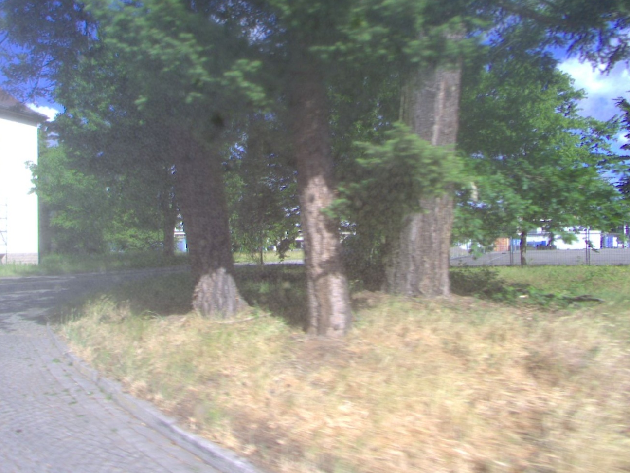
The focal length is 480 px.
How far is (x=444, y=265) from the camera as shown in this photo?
25.1 ft

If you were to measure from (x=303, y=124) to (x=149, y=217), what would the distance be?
112 ft

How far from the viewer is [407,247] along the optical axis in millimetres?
7612

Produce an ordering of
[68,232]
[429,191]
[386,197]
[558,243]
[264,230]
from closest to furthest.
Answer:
[429,191], [386,197], [558,243], [264,230], [68,232]

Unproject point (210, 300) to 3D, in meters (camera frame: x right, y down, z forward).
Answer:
(-1.50, 0.87, 6.70)

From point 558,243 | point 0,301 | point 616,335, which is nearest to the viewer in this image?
point 616,335

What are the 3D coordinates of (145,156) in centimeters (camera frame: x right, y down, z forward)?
(-264, -120, 720)

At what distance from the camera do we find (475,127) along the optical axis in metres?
9.60

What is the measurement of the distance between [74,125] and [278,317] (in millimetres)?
4314

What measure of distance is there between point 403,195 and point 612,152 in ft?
66.5

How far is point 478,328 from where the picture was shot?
5.95 metres

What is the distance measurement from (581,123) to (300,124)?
65.4 feet

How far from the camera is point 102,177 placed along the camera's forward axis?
314 inches

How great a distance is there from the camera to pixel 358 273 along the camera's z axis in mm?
13303

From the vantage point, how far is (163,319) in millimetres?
7025

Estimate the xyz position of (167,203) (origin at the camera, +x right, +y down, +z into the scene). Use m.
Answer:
(-11.33, -2.39, 35.75)

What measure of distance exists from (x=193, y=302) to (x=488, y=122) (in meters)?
6.37

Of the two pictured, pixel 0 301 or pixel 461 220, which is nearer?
pixel 461 220

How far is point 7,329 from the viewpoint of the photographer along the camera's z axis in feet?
29.1

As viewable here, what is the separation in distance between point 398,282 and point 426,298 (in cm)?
50

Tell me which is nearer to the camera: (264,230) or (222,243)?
(222,243)

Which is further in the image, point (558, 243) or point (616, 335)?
point (558, 243)

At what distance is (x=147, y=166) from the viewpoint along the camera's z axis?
830 cm
